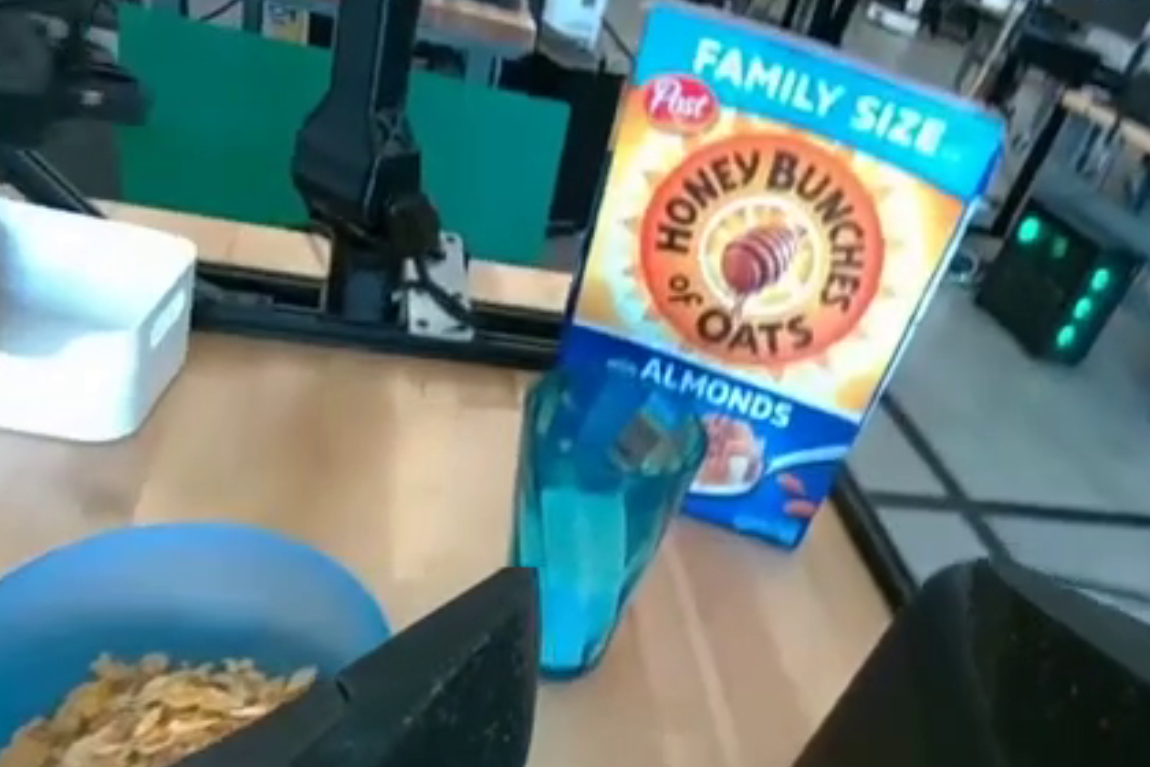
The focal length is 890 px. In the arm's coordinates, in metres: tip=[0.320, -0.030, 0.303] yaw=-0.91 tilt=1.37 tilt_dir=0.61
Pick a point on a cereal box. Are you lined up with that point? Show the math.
Cereal box: at (784, 250)
Where the gripper would land if lowered vertically: below the picture
Error right in the picture ≈ 0.086 m
Error up in the picture ≈ 0.425 m
Picture right, in the arm's axes = (cos(yaw), sin(yaw)) = (cos(-0.91), sin(-0.91)) = (0.614, -0.790)
Picture up, in the arm's axes = (-sin(yaw), cos(yaw)) = (0.790, 0.614)
Move = error right × picture right + error up × picture up = 0.086 × (0.614, -0.790) + 0.425 × (0.790, 0.614) = (0.389, 0.193) m
Goal = tip + move = (0.320, -0.030) + (0.389, 0.193) = (0.709, 0.163) m
Distance to move = √(0.389² + 0.193²) = 0.434 m
Lined up (within 0.02 m)? 0.434 ≥ 0.02, so no
